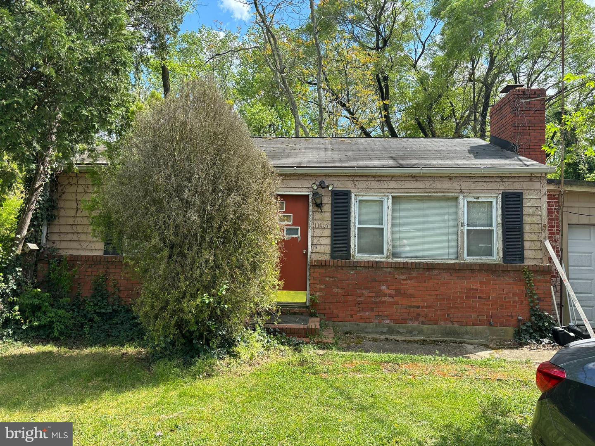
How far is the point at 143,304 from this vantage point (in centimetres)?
482

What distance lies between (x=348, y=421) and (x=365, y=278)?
11.5ft

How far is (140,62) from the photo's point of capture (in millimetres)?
8500

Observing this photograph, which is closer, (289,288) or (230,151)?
(230,151)

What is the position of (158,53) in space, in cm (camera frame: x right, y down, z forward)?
(-407, -496, 1058)

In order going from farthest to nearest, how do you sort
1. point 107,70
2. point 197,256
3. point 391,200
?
1. point 391,200
2. point 107,70
3. point 197,256

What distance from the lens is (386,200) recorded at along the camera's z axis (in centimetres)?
698

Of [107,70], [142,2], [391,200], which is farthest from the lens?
[142,2]

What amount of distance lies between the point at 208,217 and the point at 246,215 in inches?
20.1

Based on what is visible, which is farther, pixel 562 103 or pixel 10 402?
pixel 562 103

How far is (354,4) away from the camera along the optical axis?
18.8 meters

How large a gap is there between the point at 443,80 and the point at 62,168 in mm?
17022

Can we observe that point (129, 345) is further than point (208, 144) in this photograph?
Yes

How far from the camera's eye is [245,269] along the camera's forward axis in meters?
4.94

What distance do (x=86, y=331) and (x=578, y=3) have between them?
837 inches

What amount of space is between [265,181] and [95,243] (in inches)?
168

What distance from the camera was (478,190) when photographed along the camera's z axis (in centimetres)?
680

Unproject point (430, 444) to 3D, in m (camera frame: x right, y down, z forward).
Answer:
(1.16, 1.93, 3.15)

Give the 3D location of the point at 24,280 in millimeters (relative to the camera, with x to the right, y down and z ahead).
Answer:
(-5093, 1066, 6734)

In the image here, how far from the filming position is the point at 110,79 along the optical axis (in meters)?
5.72

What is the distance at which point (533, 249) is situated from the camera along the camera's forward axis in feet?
21.7

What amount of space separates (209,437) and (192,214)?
2.51m

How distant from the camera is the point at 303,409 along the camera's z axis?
3.75 m
